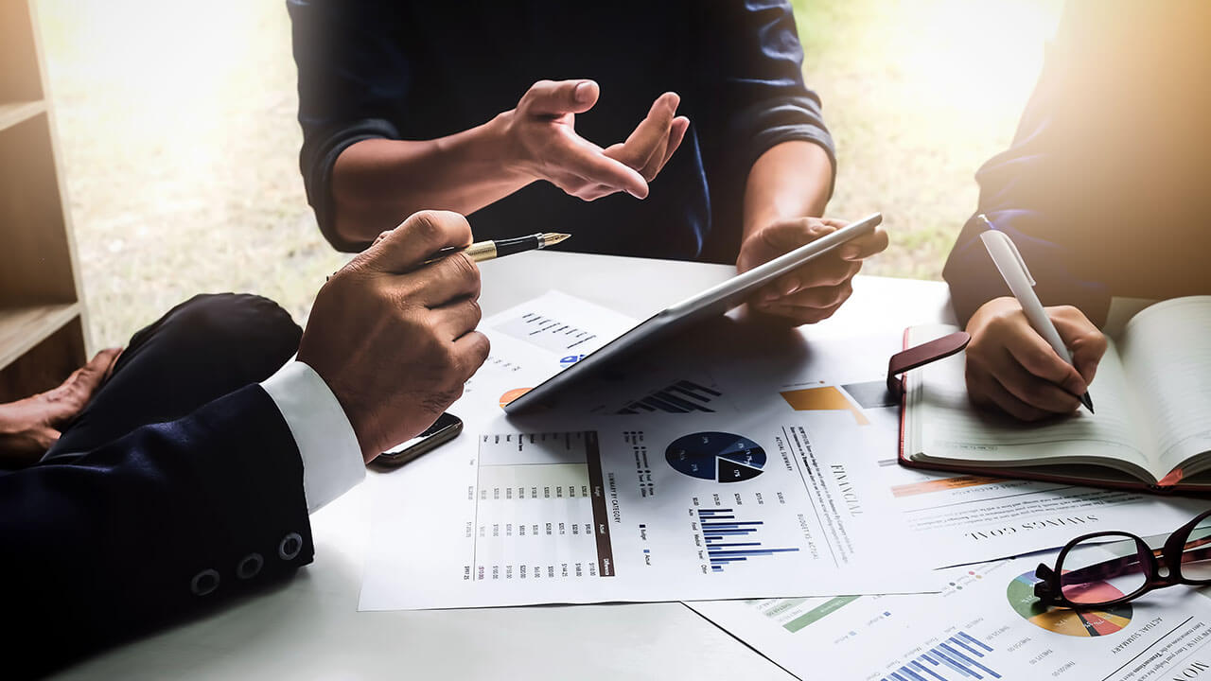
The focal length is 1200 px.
Question: how wide the white ballpoint pen near (1025, 291) is?
Answer: 1.2 centimetres

Question: how long is the financial report paper near (626, 494)
Answer: I'd put the financial report paper near (626, 494) at 27.0 centimetres.

Question: How far does the camera sit from the notebook page near (1014, 435)?
Answer: The notebook page near (1014, 435) sits about 69.8 centimetres away.

Question: How much length does the tablet near (689, 311) have?
Answer: Maybe 23.7 centimetres.

Question: The white ballpoint pen near (1025, 291) length?
Answer: My estimate is 14.1 centimetres.

Question: Tell me the distance from the viewpoint to the tablet near (689, 311).
Answer: It's roughly 64.0 centimetres from the lens.

Question: Using depth, how far is the white ballpoint pen near (1025, 291) from the tablet near (689, 311)?
Answer: ~23.3 centimetres

